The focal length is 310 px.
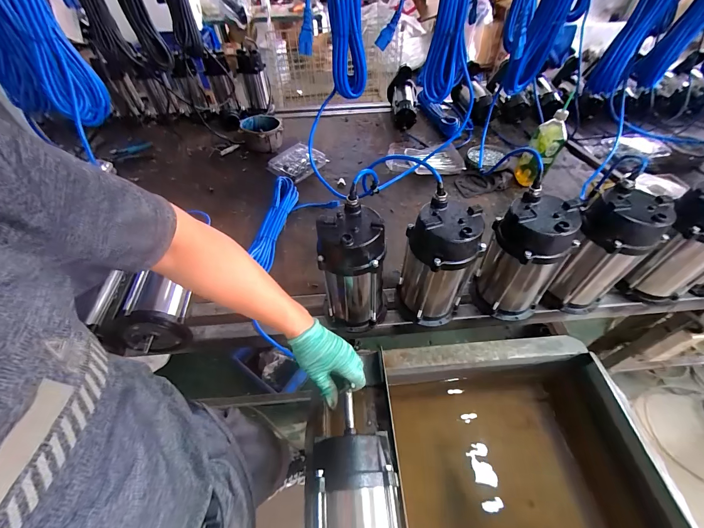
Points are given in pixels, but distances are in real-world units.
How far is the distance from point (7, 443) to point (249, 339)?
3.920 feet

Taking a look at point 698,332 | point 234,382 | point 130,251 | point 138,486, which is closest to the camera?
point 138,486

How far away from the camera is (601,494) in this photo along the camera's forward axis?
596 mm

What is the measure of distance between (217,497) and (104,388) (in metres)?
0.235

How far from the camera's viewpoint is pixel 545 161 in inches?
34.27

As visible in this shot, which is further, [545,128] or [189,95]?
[189,95]

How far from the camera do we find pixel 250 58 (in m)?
1.078

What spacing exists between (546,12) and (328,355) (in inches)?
28.22

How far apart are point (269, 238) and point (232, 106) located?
66.8 cm

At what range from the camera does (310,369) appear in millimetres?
485

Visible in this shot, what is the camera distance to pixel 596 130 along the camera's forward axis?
1042 millimetres

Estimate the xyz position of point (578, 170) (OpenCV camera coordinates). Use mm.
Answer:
(746, -307, 1008)

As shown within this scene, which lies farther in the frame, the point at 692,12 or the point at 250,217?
the point at 250,217

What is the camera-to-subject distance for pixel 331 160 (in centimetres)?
110.5

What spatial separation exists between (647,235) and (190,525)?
29.03 inches

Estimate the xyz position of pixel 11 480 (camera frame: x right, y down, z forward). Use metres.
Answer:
(-0.174, 0.111, 0.156)

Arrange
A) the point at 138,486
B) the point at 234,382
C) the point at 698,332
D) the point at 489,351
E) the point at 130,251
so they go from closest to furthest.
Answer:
the point at 138,486 < the point at 130,251 < the point at 489,351 < the point at 698,332 < the point at 234,382

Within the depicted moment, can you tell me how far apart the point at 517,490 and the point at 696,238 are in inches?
23.65

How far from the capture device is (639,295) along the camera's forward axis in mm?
685

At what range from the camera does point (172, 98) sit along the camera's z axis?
114.5 centimetres

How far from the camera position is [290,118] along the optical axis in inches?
49.49

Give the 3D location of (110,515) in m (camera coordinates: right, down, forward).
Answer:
(-0.174, 0.182, 0.221)

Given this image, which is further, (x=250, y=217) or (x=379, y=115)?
(x=379, y=115)
